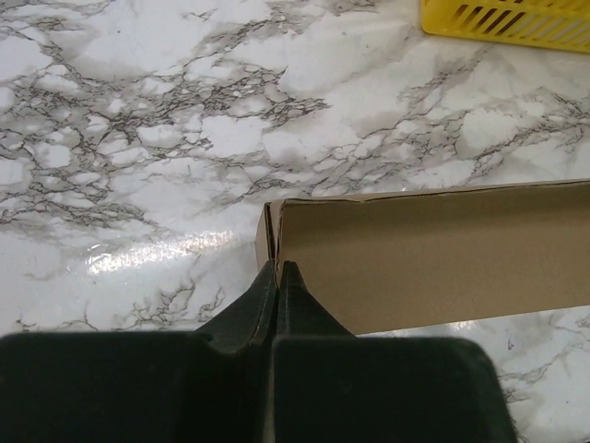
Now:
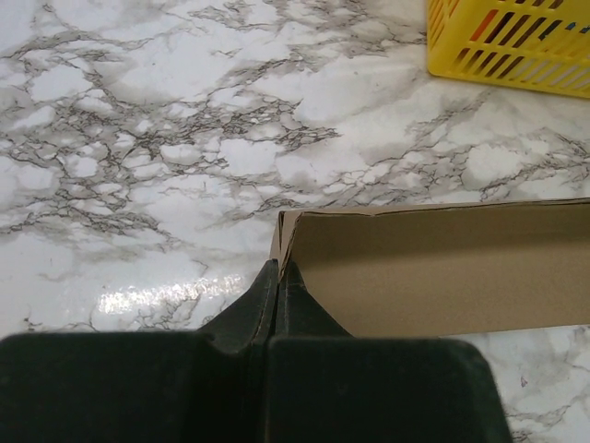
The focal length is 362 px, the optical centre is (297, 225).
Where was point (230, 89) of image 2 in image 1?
[207, 59]
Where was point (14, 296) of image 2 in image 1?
[1, 299]
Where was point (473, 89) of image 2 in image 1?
[469, 47]
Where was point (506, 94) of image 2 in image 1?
[503, 51]
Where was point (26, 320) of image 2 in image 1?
[18, 322]
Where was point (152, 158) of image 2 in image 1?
[130, 142]
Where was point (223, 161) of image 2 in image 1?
[206, 141]
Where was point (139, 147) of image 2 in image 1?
[114, 130]
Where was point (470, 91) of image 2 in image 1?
[466, 50]
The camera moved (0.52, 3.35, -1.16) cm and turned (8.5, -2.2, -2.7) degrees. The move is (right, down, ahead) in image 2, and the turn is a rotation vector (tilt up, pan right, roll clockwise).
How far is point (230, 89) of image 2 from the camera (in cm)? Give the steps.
In image 1: (207, 59)
Lens distortion: small
Without the rotation = (207, 59) rotated by (-8.5, 2.2, 2.7) degrees = (232, 118)
Shift in y = 118 - 89 = 29 px
Pixels from centre = 118 - 225 = -107 px
Depth = (focal length · move down - pixels from centre · move ahead) / shift = (362 · 3.35 - (-107) · (-1.16)) / 29 = (1212.7 - 124.12) / 29 = 1088.58 / 29 = 37.5 cm
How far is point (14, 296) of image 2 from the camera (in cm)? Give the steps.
In image 1: (1, 299)
Lens distortion: small
Without the rotation = (1, 299) rotated by (-8.5, 2.2, 2.7) degrees = (8, 340)
Shift in y = 340 - 296 = 44 px
Pixels from centre = 340 - 225 = 115 px
Depth = (focal length · move down - pixels from centre · move ahead) / shift = (362 · 3.35 - 115 · (-1.16)) / 44 = (1212.7 - (-133.4)) / 44 = 1346.1 / 44 = 30.6 cm
